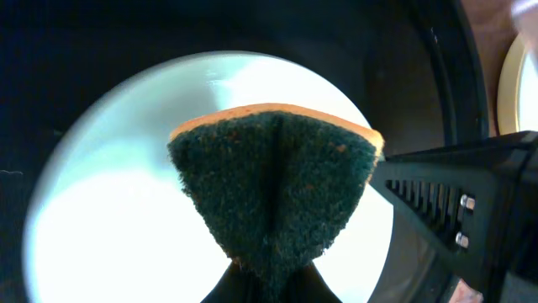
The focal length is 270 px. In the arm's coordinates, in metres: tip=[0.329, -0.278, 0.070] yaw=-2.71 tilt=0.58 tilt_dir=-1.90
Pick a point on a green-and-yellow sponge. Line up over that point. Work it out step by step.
Green-and-yellow sponge: at (273, 189)
Spot straight below the gripper: (220, 204)
Offset right in the picture ≈ -0.009 m (measured parallel to the ground, though from here the point appears right of the landing spot)
Offset up in the picture ≈ 0.025 m
Picture right, in the arm's axes = (cos(yaw), sin(yaw)) = (cos(-2.71), sin(-2.71)) = (-0.908, -0.418)
Picture up, in the arm's axes = (-sin(yaw), cos(yaw)) = (0.418, -0.908)
Move = offset right × picture right + offset up × picture up = -0.009 × (-0.908, -0.418) + 0.025 × (0.418, -0.908) = (0.019, -0.019) m
Target = tip + move = (0.329, -0.278) + (0.019, -0.019) = (0.348, -0.297) m
Distance to move = √(0.019² + (-0.019)²) = 0.027 m
Lined up to begin with (within 0.02 m)? 0.027 ≥ 0.02, so no
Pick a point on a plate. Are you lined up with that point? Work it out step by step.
Plate: at (110, 211)
Spot straight below the gripper: (220, 204)
Offset right in the picture ≈ -0.056 m
Offset up in the picture ≈ 0.001 m
Picture right, in the arm's axes = (cos(yaw), sin(yaw)) = (cos(-2.71), sin(-2.71)) = (-0.908, -0.418)
Picture up, in the arm's axes = (-sin(yaw), cos(yaw)) = (0.418, -0.908)
Move = offset right × picture right + offset up × picture up = -0.056 × (-0.908, -0.418) + 0.001 × (0.418, -0.908) = (0.051, 0.022) m
Target = tip + move = (0.329, -0.278) + (0.051, 0.022) = (0.380, -0.256) m
Distance to move = √(0.051² + 0.022²) = 0.056 m
Lined up (within 0.02 m)? 0.056 ≥ 0.02, so no
